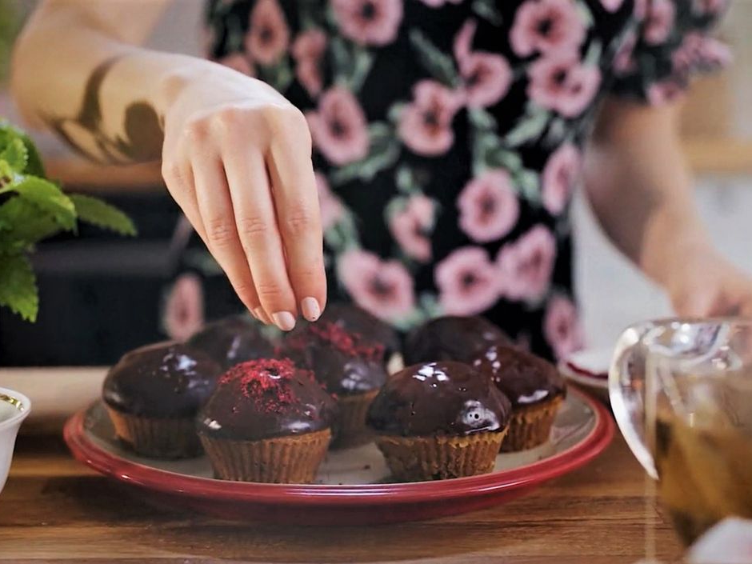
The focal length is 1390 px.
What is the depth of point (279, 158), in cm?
69.2
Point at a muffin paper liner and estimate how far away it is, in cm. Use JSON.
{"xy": [439, 456], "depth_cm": 71.1}
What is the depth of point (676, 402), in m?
0.608
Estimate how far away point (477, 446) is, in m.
0.716
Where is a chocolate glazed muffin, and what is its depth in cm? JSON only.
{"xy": [439, 422], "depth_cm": 71.5}
